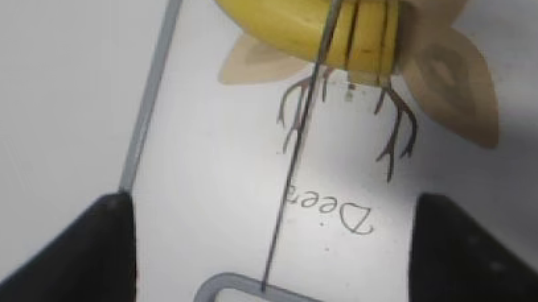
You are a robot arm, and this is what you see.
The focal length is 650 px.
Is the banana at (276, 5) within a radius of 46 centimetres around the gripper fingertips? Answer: yes
